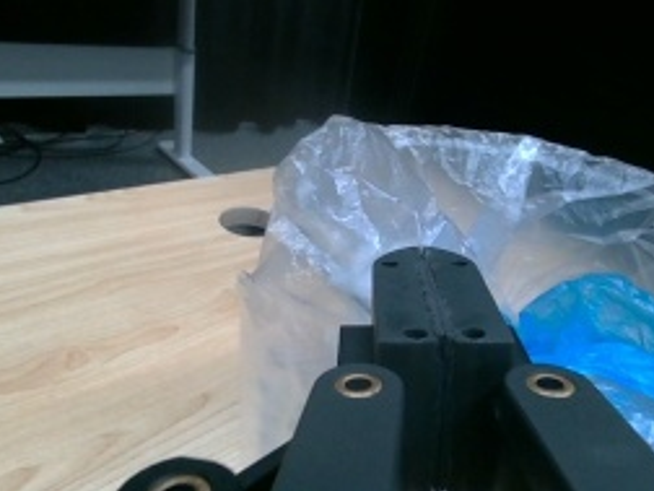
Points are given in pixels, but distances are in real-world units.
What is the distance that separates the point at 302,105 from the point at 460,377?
2.43 m

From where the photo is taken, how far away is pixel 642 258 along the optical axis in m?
0.21

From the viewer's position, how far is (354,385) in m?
0.07

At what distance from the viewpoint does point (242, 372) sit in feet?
1.04

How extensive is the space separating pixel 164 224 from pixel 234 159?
65.47 inches

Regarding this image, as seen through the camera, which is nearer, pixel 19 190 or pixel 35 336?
pixel 35 336

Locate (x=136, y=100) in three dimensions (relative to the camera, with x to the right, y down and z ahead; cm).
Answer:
(-66.3, -50.7, 203.4)

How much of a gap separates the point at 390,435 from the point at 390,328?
0.081ft

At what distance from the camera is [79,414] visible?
277 mm

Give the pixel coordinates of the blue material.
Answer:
[618,344]

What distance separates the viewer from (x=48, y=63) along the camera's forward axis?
160.3 cm

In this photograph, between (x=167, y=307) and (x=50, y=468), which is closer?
(x=50, y=468)

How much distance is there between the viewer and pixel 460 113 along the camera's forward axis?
1545mm

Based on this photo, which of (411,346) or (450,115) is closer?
(411,346)

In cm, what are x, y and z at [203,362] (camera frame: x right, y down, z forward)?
(-6.9, 6.6, 32.0)

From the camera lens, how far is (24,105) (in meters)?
1.88

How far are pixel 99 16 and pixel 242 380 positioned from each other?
175.5 cm

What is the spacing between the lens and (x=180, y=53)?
1.78m

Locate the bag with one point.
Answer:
(333, 214)
